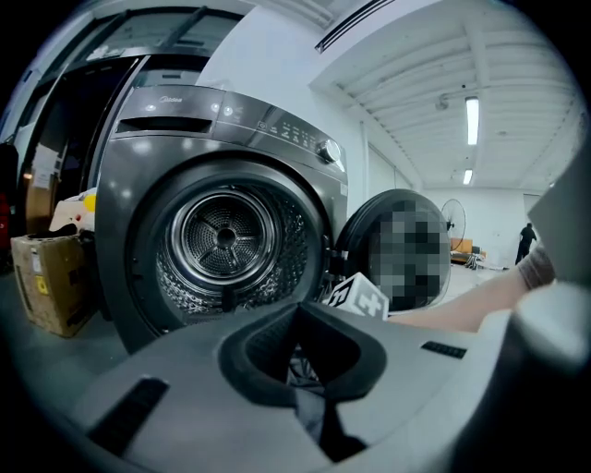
[request] Say how far the spot at (233,249) is from the spot at (402,201). Report lengths in centimeters. No need to be exact.
[reply] 73 cm
[request] Say which is nearer to the lens: the spot at (215,187) or the spot at (390,126).
[reply] the spot at (215,187)
[request] From where this photo was taken, how far away is the spot at (249,235)? Report lengths in centimeters. No need to be exact.
[reply] 72 cm
[request] Which is at less depth: the spot at (261,280) or the spot at (402,201)?
[reply] the spot at (402,201)
